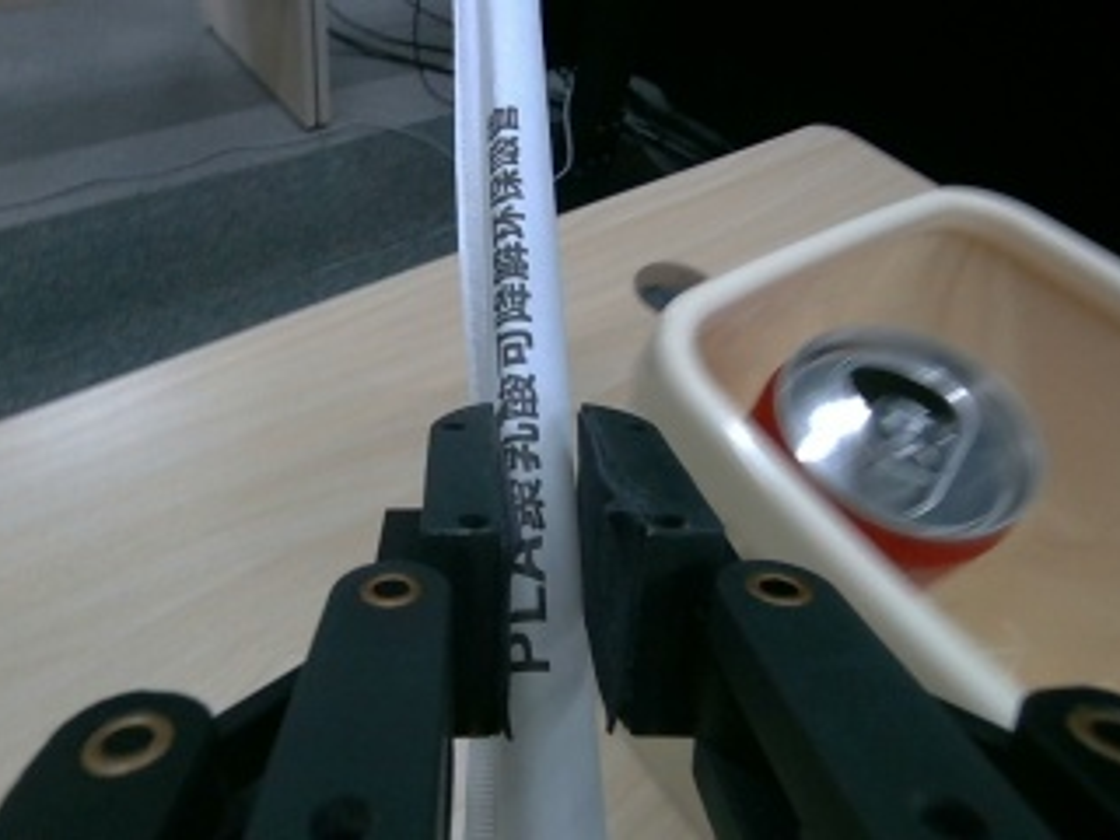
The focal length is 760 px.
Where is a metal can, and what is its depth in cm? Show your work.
Pixel: (897, 425)
Edges: (816, 340), (1006, 530)
Size in the image = sqrt((1006 - 816)^2 + (530 - 340)^2) = 269 px
Physical size: about 5.3 cm
Depth = focal length * physical size / size in the image = 760 * 5.3 / 269 = 15.0 cm
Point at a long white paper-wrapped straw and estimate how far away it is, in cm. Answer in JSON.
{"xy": [533, 799], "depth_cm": 8.4}
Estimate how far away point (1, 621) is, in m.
0.27
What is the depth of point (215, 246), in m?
1.38
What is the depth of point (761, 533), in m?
0.15
